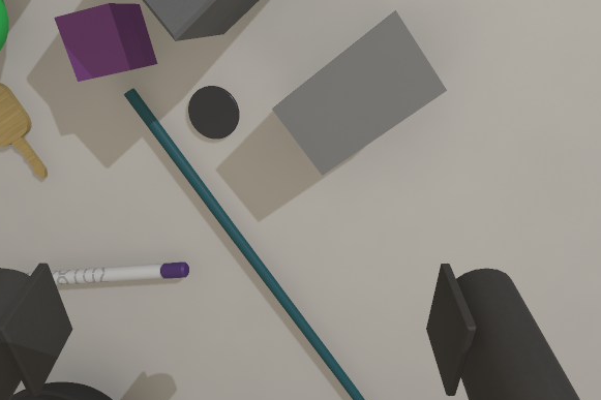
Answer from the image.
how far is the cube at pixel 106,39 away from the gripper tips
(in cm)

approx. 13.1 cm

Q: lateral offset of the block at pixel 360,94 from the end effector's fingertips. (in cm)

3.3 cm to the right

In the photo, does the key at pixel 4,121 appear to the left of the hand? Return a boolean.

true

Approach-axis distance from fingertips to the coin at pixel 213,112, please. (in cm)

approx. 12.3 cm

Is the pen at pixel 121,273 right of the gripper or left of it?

left

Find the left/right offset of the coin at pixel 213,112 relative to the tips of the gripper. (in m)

0.025 m to the left

